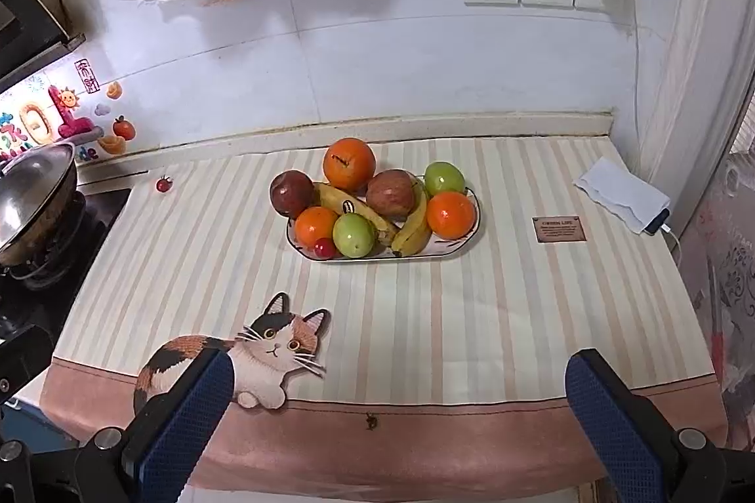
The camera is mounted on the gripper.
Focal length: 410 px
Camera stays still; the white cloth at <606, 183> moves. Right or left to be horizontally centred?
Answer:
Left
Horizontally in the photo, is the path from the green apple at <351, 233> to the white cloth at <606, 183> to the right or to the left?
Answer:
Right
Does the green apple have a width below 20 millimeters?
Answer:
No
